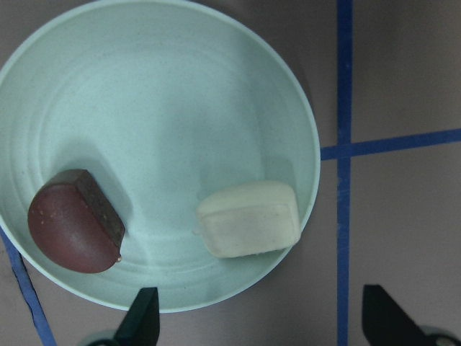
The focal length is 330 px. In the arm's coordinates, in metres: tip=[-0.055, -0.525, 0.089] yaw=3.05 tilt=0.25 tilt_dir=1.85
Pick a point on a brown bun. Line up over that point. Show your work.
Brown bun: pixel (75, 230)
Spot straight below the gripper: (245, 244)
Gap right in the picture ≈ -0.099 m
Gap up in the picture ≈ 0.014 m
Picture right, in the arm's axes = (cos(yaw), sin(yaw)) = (cos(3.05), sin(3.05)) = (-0.996, 0.091)
Picture up, in the arm's axes = (-sin(yaw), cos(yaw)) = (-0.091, -0.996)
Move = gap right × picture right + gap up × picture up = -0.099 × (-0.996, 0.091) + 0.014 × (-0.091, -0.996) = (0.097, -0.023) m
Goal = tip + move = (-0.055, -0.525) + (0.097, -0.023) = (0.042, -0.548) m
Length of the move = √(0.097² + (-0.023)²) = 0.100 m
Lined up before the move (within 0.02 m)? 0.100 ≥ 0.02, so no
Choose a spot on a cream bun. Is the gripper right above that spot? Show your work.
Cream bun: pixel (251, 218)
Spot straight below the gripper: (245, 244)
Gap right in the picture ≈ 0.003 m
Gap up in the picture ≈ 0.017 m
Picture right, in the arm's axes = (cos(yaw), sin(yaw)) = (cos(3.05), sin(3.05)) = (-0.996, 0.091)
Picture up, in the arm's axes = (-sin(yaw), cos(yaw)) = (-0.091, -0.996)
Move = gap right × picture right + gap up × picture up = 0.003 × (-0.996, 0.091) + 0.017 × (-0.091, -0.996) = (-0.005, -0.017) m
Goal = tip + move = (-0.055, -0.525) + (-0.005, -0.017) = (-0.060, -0.542) m
Length of the move = √((-0.005)² + (-0.017)²) = 0.018 m
Lined up (within 0.02 m)? 0.018 < 0.02, so yes
